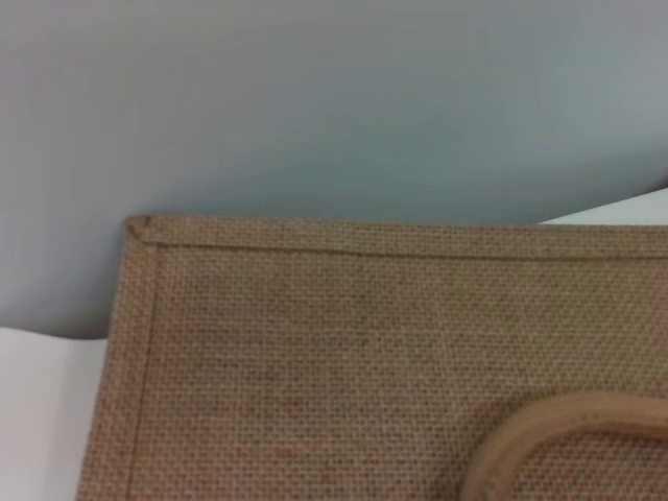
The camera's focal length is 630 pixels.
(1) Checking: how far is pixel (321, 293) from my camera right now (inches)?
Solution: 9.2 in
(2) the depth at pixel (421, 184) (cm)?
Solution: 26.1 cm
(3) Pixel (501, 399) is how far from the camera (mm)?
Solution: 220 mm
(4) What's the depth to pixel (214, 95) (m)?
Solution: 0.204 m
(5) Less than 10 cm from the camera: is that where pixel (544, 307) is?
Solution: no
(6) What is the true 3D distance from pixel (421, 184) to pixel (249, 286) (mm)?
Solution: 84 mm
